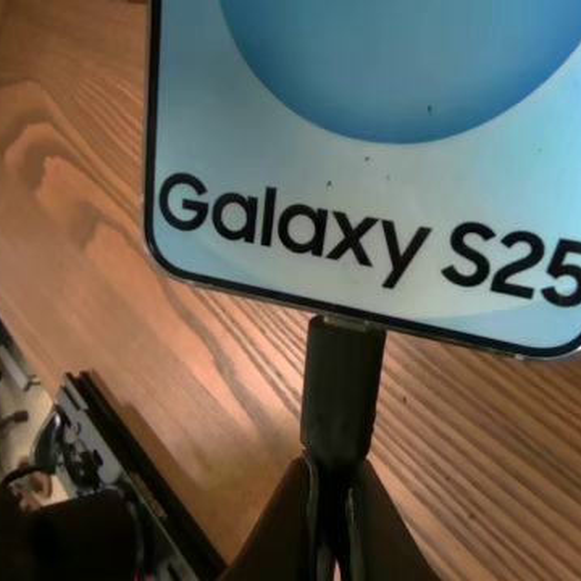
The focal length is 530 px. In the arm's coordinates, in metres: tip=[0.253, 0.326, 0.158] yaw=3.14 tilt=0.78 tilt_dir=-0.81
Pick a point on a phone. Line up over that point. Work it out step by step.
Phone: at (404, 146)
Going straight down, the gripper lands at: (547, 401)
Error right in the picture ~ 0.026 m (measured parallel to the ground, though from here the point appears left of the landing spot)
Error up in the picture ~ 0.050 m
Picture right, in the arm's axes = (cos(yaw), sin(yaw)) = (cos(3.14), sin(3.14)) = (-1.000, 0.002)
Picture up, in the arm's axes = (-sin(yaw), cos(yaw)) = (-0.002, -1.000)
Move = error right * picture right + error up * picture up = 0.026 * (-1.000, 0.002) + 0.050 * (-0.002, -1.000) = (-0.026, -0.050) m
Target = tip + move = (0.253, 0.326) + (-0.026, -0.050) = (0.227, 0.276) m
Distance to move = sqrt((-0.026)**2 + (-0.050)**2) = 0.056 m
Lined up before moving (within 0.02 m)? 0.056 >= 0.02, so no
